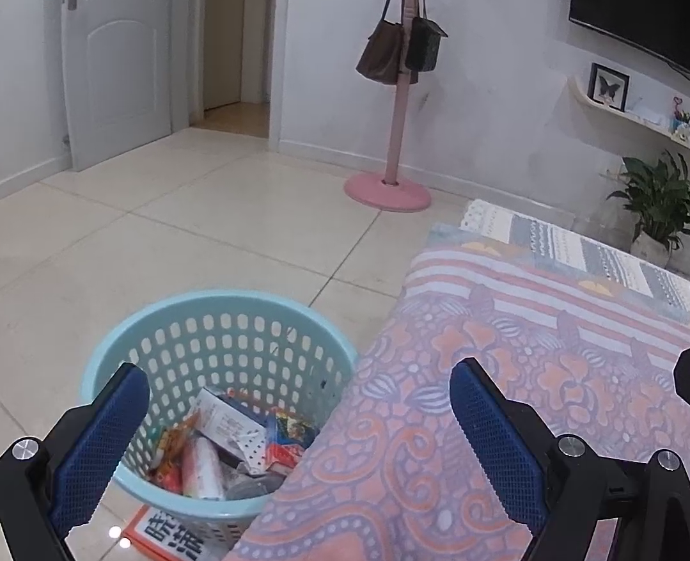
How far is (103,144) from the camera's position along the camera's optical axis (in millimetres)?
1677

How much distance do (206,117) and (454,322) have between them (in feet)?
9.199

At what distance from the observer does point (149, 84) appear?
1843 millimetres

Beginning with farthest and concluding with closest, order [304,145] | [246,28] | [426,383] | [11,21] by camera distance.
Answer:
[246,28], [304,145], [11,21], [426,383]

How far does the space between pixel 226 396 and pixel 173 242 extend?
0.811 m

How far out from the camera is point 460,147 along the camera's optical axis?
166.7 centimetres

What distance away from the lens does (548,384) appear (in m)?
0.292

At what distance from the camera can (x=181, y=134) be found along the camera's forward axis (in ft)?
7.123

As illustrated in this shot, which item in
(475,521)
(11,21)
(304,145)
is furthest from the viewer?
(304,145)

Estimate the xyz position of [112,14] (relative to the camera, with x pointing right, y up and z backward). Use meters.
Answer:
(-1.125, 1.329, -1.378)

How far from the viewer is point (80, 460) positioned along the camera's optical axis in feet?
0.209

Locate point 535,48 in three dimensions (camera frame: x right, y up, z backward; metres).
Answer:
(0.837, 0.949, -1.313)

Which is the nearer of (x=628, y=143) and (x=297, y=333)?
(x=297, y=333)

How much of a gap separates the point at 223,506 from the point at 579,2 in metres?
1.829

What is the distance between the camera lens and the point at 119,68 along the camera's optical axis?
158.7cm

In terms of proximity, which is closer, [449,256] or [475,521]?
[475,521]

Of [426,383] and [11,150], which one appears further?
[11,150]

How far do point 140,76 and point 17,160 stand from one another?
2.761ft

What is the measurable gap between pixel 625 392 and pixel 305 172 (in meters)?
1.659

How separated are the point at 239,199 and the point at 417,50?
2.923 ft

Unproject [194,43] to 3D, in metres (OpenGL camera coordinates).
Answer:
(-0.945, 1.533, -2.085)

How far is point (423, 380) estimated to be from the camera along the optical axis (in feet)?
0.926

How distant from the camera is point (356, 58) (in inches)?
63.23
